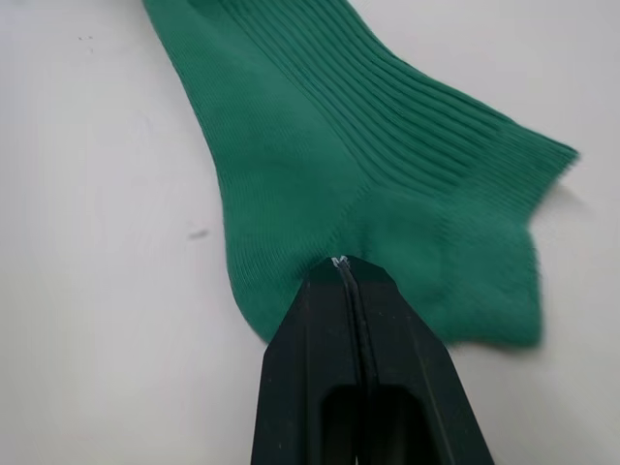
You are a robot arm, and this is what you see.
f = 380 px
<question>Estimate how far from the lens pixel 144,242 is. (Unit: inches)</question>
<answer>about 4.7 in</answer>
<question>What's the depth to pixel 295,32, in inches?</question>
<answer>about 5.7 in</answer>
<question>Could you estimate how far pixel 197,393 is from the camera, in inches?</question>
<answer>about 3.8 in</answer>
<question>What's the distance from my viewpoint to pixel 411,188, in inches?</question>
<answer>about 4.4 in</answer>
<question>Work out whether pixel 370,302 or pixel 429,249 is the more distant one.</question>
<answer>pixel 429,249</answer>
